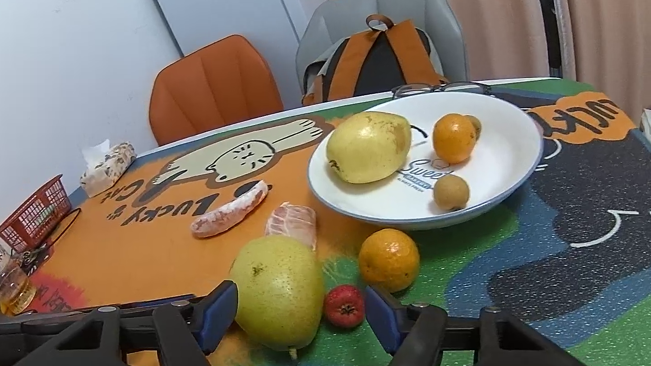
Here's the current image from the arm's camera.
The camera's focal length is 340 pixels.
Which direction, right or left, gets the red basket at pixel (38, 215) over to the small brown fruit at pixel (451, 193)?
right

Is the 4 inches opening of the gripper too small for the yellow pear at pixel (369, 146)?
no

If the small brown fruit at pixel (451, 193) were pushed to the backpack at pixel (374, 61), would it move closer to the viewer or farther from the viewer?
farther

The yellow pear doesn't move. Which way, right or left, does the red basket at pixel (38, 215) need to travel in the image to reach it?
right

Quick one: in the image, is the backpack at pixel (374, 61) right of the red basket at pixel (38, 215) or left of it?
right

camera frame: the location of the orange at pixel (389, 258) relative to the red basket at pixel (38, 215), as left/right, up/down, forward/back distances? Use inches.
24.9 right, then 0.4 down, then 15.3 back

